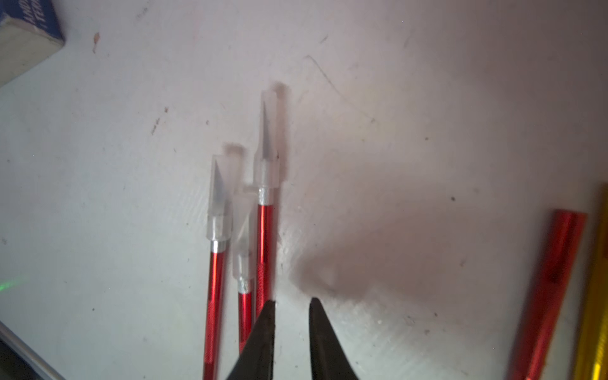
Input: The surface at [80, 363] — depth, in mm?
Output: 162
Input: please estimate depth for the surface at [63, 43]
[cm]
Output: 12.3
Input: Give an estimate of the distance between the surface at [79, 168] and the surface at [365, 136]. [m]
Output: 0.172
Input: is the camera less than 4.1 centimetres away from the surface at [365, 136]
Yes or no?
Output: no
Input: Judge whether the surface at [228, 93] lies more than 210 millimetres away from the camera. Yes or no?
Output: no
